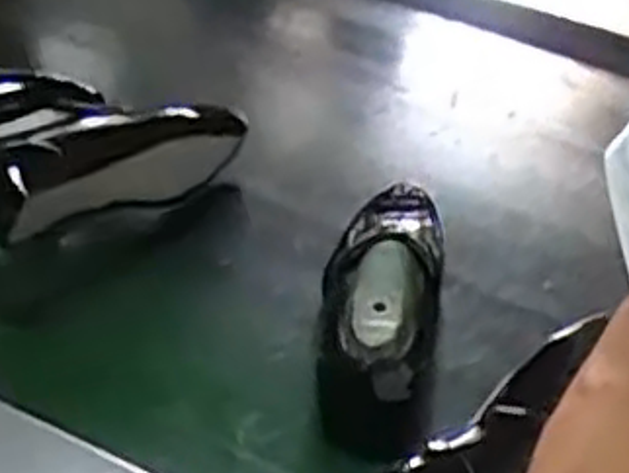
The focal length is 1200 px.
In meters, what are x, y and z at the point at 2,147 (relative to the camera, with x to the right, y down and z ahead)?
(-0.232, -0.066, 0.954)

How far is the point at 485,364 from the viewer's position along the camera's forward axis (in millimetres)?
898

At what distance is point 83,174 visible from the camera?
0.96 m

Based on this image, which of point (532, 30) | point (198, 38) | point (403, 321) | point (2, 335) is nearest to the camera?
point (403, 321)

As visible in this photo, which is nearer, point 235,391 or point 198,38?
point 235,391

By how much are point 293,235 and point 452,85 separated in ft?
1.18

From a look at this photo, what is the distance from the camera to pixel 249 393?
0.90 m

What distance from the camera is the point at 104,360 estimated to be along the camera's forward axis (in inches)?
36.36

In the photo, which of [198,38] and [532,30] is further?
[198,38]

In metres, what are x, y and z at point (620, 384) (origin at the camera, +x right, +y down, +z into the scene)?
(0.102, 0.049, 0.388)

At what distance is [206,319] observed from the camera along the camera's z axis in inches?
38.06

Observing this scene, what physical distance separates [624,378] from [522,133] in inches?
32.39

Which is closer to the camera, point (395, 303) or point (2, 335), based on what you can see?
point (395, 303)

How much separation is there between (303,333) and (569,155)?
1.162 ft

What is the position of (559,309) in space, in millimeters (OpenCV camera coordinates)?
(207, 61, 994)

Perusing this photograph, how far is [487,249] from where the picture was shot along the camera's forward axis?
3.338 feet

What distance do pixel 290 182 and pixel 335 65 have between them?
32.4 centimetres

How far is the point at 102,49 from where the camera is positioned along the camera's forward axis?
1422 mm

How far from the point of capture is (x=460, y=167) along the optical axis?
3.821 feet

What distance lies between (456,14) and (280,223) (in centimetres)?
41.6

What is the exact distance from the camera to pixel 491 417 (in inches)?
30.57

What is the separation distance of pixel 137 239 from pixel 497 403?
42.3cm

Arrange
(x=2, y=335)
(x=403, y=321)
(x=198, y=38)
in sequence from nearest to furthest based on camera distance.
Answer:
(x=403, y=321) < (x=2, y=335) < (x=198, y=38)
